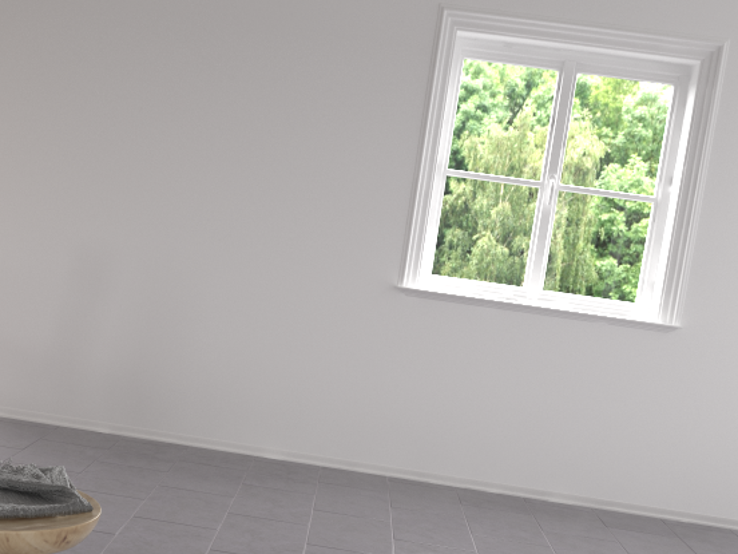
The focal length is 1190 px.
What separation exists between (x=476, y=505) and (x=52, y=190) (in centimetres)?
235

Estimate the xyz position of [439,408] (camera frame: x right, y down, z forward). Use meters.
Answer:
(0.31, 0.59, 5.35)

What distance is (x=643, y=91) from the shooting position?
5.51 m

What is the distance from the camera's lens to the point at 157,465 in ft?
15.9

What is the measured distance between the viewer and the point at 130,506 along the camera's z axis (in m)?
4.12

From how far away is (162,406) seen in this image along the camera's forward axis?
5.35 meters

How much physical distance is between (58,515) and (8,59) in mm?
3586

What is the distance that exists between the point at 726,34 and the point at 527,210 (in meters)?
1.11

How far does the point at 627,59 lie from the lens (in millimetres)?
5487

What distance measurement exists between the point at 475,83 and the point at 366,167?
66 cm

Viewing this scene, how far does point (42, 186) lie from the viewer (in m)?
5.31

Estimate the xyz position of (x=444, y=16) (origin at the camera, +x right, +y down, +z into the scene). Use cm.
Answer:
(32, -113, 528)

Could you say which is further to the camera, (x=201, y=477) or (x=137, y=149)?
(x=137, y=149)

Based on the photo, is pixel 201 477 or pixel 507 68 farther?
pixel 507 68

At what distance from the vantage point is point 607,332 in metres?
5.34

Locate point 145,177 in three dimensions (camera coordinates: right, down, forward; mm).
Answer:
(-1010, -450, 5312)

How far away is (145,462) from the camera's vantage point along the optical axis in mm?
4863

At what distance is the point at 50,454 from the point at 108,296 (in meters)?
0.88

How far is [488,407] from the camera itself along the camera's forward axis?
5.36 metres

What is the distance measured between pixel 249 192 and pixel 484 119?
1127 mm
